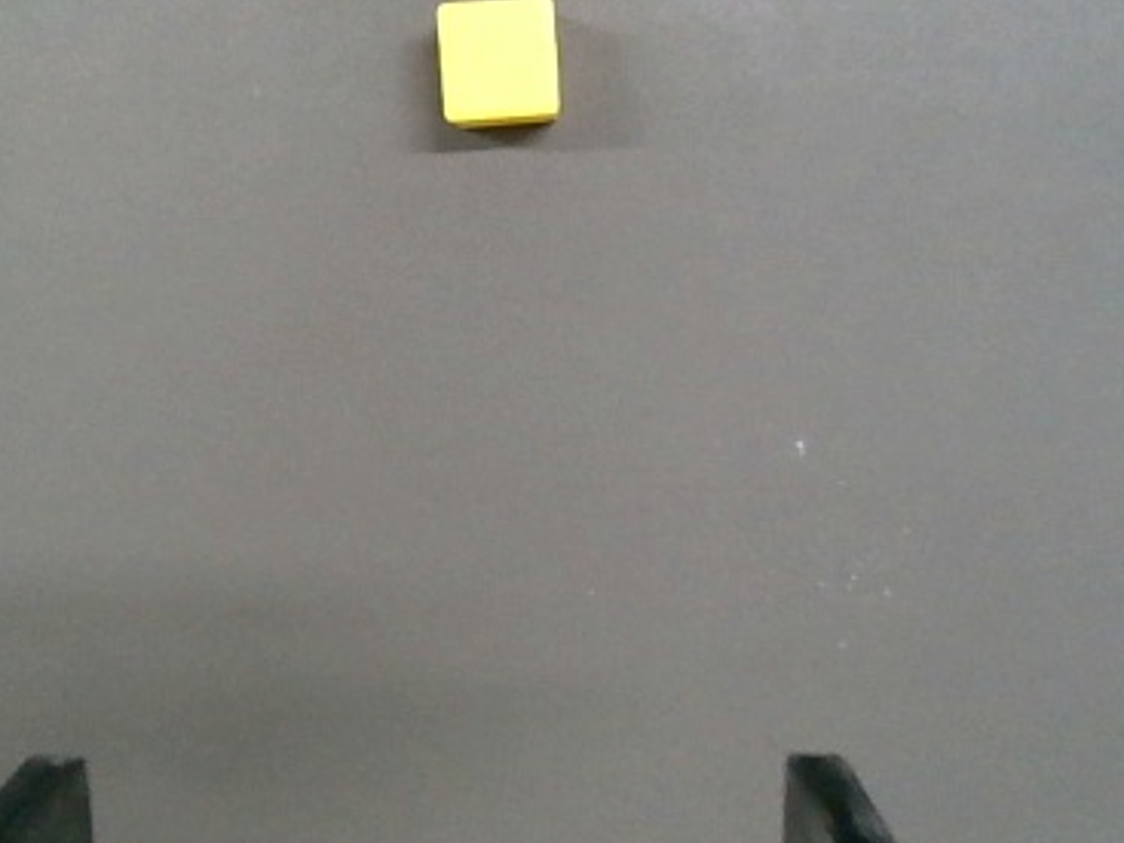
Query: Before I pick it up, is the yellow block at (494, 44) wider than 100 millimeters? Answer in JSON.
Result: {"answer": false}
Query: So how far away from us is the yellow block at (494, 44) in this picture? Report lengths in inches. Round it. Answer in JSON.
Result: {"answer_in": 20}
